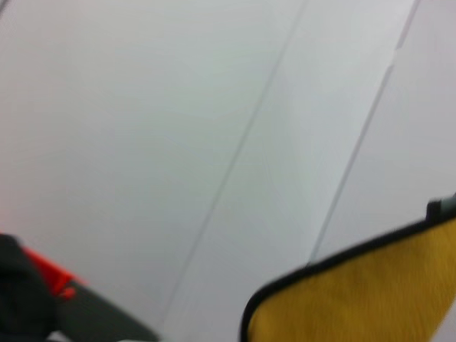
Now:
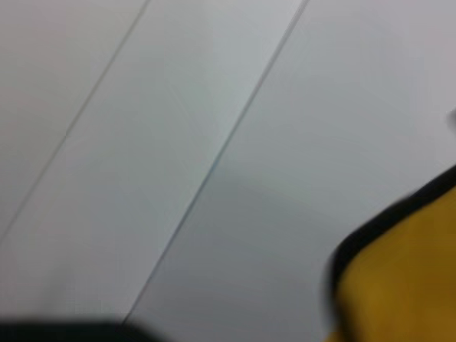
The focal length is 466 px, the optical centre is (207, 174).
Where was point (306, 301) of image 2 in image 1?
out of view
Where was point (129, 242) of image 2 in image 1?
out of view
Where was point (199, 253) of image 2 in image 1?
out of view
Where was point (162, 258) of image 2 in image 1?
out of view
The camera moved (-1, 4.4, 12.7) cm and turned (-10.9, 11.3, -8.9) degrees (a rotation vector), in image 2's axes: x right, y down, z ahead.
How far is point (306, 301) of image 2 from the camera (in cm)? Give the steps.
Same point in image 1: out of view, so can't triangulate
Depth by eye ~ 51.0 cm
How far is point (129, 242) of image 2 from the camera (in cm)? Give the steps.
Same point in image 1: out of view, so can't triangulate
Depth by eye ~ 49.9 cm
